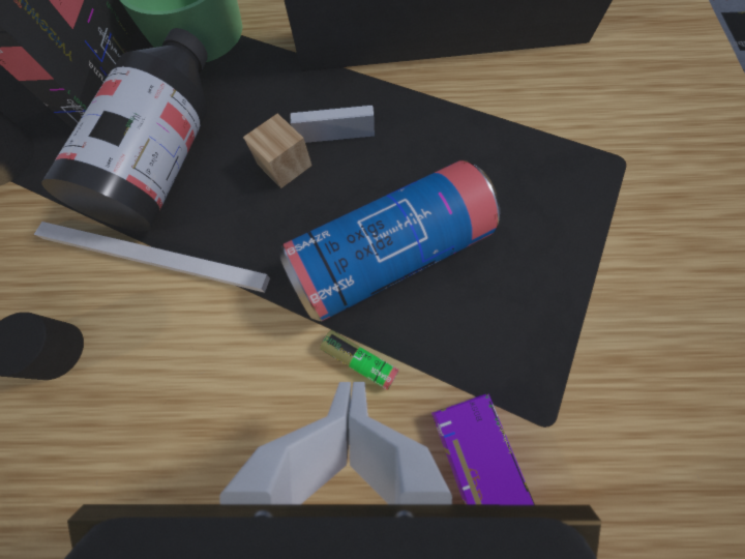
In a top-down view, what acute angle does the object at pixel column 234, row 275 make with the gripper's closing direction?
about 14°

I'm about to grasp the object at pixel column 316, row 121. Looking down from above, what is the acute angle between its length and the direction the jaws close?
about 5°

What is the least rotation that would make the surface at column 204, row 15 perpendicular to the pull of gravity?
about 89°

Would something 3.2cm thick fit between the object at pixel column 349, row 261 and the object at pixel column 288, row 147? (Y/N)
Y

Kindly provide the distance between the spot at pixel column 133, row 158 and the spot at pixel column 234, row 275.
about 9.6cm

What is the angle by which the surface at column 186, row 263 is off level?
about 0°

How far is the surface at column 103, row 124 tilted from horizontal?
about 10°

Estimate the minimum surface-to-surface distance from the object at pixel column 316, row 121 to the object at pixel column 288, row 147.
about 0.5cm

